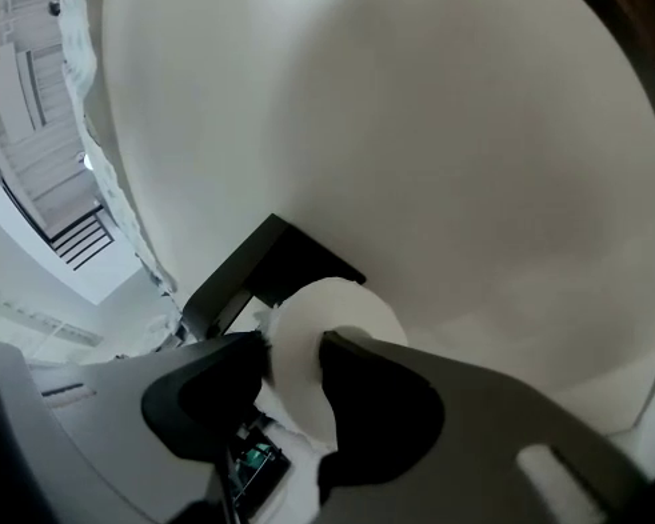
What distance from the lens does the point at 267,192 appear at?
13.8 centimetres

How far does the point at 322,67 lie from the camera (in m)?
0.068

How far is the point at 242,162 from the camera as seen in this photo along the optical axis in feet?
0.414

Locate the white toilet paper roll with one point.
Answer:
(330, 314)

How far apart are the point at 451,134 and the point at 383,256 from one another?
3.25 inches

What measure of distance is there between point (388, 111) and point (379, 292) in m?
0.126

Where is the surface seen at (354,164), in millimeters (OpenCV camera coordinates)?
(15, -51, 99)

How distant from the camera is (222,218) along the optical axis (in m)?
0.188

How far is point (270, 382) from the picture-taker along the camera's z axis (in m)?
0.103

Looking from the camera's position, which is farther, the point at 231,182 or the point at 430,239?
the point at 231,182

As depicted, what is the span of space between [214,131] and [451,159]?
15.4 cm

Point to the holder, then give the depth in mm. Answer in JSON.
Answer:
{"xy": [264, 266], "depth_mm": 147}

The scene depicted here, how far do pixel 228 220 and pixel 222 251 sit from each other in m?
0.075

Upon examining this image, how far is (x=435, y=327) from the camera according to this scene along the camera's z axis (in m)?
0.163

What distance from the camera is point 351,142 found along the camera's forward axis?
0.091 meters

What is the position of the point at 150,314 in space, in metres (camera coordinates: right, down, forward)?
(-2.849, 0.967, 2.524)

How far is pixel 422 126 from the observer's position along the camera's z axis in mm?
74

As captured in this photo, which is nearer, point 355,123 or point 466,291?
point 355,123

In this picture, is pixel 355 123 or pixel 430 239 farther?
pixel 430 239
